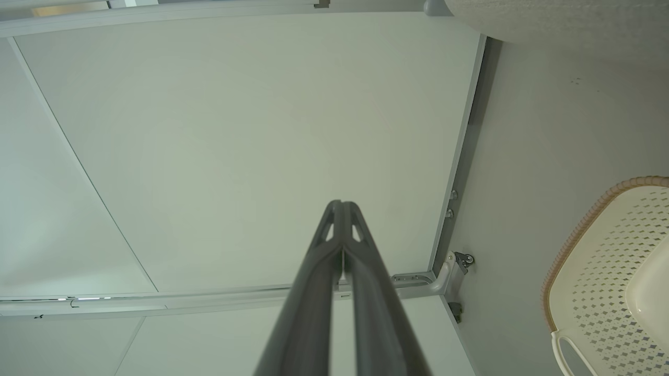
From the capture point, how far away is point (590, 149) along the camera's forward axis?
0.463m

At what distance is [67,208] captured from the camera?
83.2 centimetres

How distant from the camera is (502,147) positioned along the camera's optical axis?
0.703 meters

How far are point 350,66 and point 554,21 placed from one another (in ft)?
1.729

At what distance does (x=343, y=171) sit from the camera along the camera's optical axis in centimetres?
82.8

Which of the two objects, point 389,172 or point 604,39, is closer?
point 604,39

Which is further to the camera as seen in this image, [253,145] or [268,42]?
[253,145]

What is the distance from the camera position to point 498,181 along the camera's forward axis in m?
0.730

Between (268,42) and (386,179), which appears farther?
(386,179)

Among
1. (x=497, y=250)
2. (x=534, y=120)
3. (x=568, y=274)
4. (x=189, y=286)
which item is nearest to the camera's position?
(x=568, y=274)

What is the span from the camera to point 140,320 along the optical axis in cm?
94.3

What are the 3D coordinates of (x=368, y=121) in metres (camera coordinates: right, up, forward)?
(0.103, 0.191, 0.750)

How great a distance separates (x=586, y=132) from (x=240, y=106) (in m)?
0.787

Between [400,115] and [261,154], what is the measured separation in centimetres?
43.0

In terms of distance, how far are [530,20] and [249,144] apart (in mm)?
692

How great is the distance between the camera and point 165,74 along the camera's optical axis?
0.654 metres

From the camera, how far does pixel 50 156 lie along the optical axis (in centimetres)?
73.8

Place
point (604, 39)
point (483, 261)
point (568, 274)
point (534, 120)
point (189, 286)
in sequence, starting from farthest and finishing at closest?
point (189, 286)
point (483, 261)
point (534, 120)
point (568, 274)
point (604, 39)

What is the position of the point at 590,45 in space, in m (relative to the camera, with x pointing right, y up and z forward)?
(0.203, 0.111, 0.190)

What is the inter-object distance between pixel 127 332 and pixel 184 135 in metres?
0.774

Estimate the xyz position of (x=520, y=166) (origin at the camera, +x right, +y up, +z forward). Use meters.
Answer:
(0.479, 0.052, 0.645)

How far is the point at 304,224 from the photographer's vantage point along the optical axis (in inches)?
36.60

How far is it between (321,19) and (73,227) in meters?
1.084
